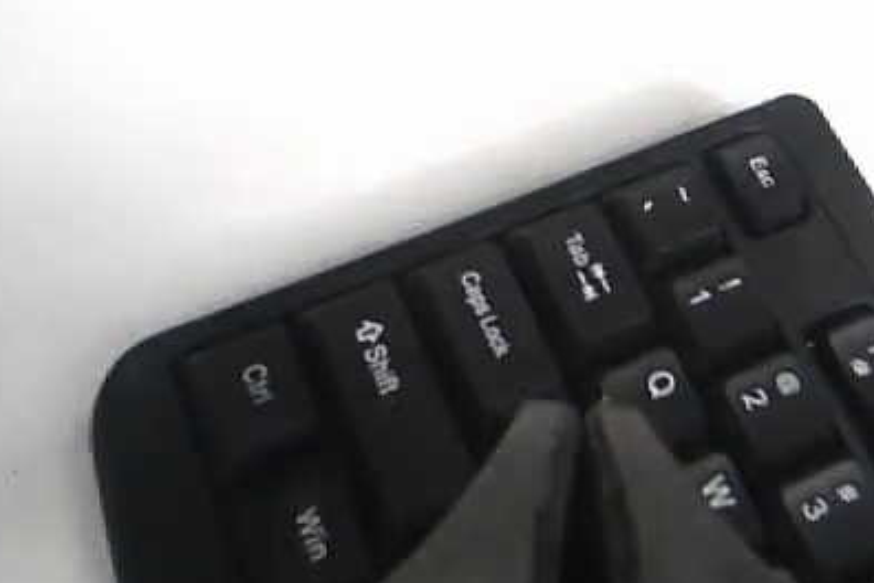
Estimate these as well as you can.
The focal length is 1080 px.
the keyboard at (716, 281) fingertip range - 7.5 cm
